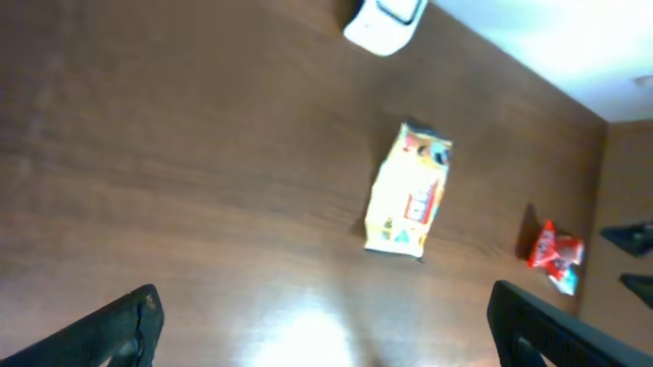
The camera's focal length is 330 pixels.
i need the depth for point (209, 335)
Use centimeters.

42.8

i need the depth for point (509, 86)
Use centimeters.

70.6

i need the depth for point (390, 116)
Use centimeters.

55.5

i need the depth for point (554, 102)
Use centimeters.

78.8

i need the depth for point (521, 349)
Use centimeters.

8.0

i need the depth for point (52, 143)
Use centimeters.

34.7

